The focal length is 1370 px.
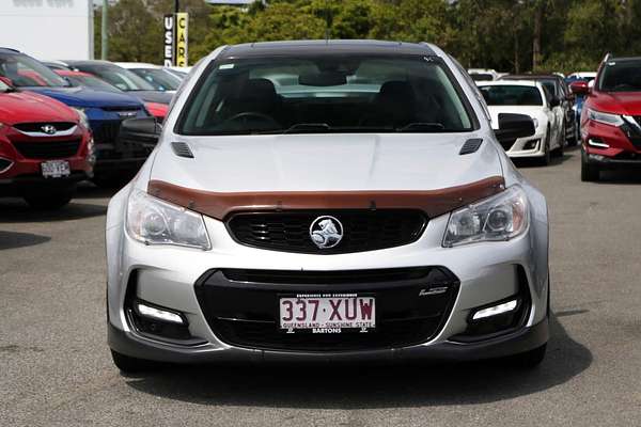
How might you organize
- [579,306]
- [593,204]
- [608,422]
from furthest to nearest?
1. [593,204]
2. [579,306]
3. [608,422]

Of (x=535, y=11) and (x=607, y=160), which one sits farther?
(x=535, y=11)

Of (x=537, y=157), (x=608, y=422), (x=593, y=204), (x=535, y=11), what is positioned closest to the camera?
(x=608, y=422)

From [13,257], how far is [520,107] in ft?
44.5

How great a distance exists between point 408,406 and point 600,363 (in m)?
1.25

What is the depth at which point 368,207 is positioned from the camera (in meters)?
5.43

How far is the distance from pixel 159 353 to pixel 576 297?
3.55 meters

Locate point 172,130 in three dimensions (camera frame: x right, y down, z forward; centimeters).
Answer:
(-72, -40, 670)

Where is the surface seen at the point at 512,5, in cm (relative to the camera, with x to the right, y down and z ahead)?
(1095, -1186, 7819)

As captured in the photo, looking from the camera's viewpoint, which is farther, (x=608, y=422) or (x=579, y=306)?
(x=579, y=306)

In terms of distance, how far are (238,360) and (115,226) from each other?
2.85ft

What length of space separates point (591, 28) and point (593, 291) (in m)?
64.2

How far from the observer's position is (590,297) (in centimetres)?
839

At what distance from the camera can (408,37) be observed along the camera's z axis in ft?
261

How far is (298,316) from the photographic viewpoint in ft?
17.7

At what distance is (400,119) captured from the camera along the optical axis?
688 centimetres

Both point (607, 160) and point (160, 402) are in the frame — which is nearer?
point (160, 402)

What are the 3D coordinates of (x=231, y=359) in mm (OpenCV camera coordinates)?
(-360, 588, 5523)

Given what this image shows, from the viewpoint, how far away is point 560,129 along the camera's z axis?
23828 millimetres

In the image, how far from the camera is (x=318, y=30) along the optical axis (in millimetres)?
75812

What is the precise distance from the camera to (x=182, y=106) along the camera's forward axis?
688cm

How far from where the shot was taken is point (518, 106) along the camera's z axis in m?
22.7

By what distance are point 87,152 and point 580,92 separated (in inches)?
355
